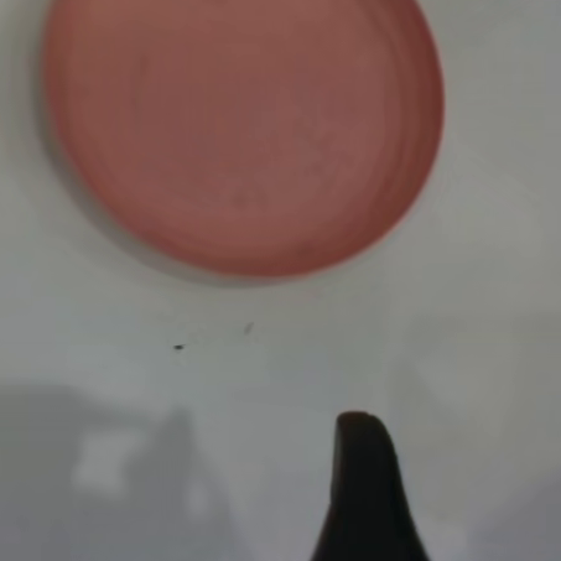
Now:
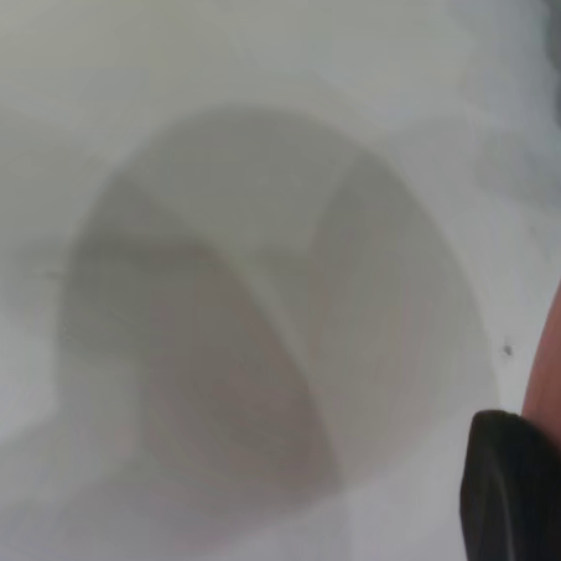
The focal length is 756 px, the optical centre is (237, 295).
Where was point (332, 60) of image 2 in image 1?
out of view
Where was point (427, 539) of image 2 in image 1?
[507, 230]
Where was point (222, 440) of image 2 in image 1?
[349, 136]
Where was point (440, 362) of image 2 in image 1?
[530, 124]
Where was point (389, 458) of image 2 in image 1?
[476, 174]
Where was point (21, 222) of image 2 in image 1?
[242, 13]
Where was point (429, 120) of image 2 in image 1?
out of view
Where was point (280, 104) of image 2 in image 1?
out of view
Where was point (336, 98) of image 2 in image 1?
out of view
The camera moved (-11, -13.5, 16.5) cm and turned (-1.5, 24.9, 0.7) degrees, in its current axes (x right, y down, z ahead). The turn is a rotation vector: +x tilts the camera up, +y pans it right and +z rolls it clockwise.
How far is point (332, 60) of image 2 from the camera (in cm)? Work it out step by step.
Match in image 1: out of view, so can't triangulate
Depth ≈ 27.1 cm
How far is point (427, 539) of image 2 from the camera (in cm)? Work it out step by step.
Match in image 1: (507, 230)
Lens distortion: small
Corrected for the turn = (507, 230) rotated by (1.5, -24.9, -0.7) degrees = (167, 213)
Disparity in y = 213 − 539 = -326 px
Pixels from centre = 213 − 295 = -82 px
Depth = (focal length × move down − pixels from centre × move ahead) ÷ disparity = (756 × (-13.5) − (-82) × 16.5) ÷ (-326) = (-10206 − (-1353)) ÷ (-326) = -8853 ÷ (-326) = 27.2 cm
